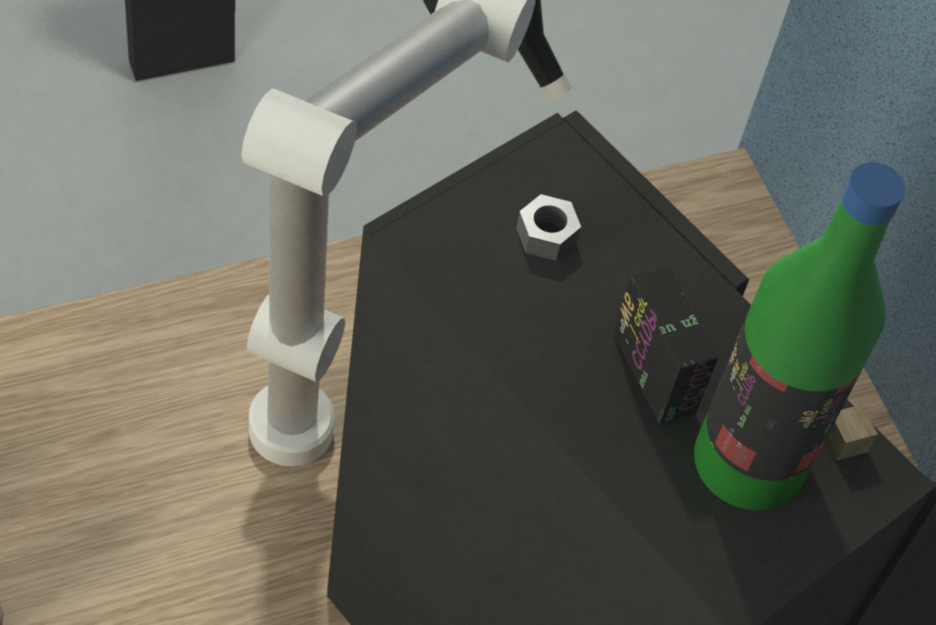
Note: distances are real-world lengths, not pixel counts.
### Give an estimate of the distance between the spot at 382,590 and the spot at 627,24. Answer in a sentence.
The actual distance between the spot at 382,590 and the spot at 627,24 is close to 1.92 m.

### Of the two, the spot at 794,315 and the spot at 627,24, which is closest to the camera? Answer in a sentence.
Of the spot at 794,315 and the spot at 627,24, the lower depth value goes to the spot at 794,315.

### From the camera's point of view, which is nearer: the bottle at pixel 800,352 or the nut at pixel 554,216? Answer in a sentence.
Between the bottle at pixel 800,352 and the nut at pixel 554,216, the one closer to the camera is the bottle.

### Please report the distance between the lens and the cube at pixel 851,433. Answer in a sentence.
The camera is separated from the cube at pixel 851,433 by 1.25 m.

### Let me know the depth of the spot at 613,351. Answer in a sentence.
The range from the camera to the spot at 613,351 is 1.30 m.

